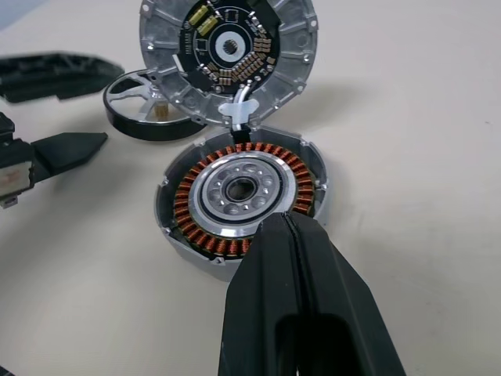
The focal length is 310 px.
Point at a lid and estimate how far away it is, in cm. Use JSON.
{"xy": [228, 60], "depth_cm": 16.8}
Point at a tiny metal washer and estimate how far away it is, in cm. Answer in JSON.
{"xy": [152, 124], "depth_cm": 21.6}
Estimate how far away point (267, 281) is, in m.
0.064
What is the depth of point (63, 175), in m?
0.238
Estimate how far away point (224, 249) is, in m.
0.147
